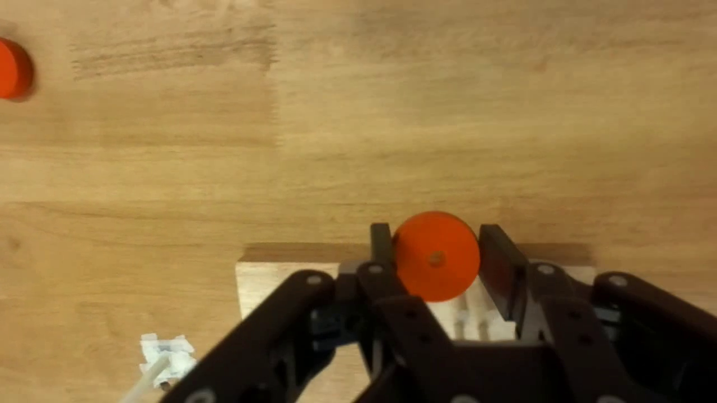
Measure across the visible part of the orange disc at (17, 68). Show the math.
True size ≈ 3.6 cm
Edges: (17, 43), (17, 101)
Size in the image = 101 - 43 = 58 px
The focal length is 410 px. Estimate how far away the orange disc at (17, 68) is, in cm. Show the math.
Distance = focal length · true size / size in the image = 410 · 3.6 / 58 = 25.4 cm
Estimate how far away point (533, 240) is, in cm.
24.4
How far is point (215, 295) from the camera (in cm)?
28.5
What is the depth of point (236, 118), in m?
0.252
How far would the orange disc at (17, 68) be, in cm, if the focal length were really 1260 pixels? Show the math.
Distance = focal length · true size / size in the image = 1260 · 3.6 / 58 = 78.2 cm
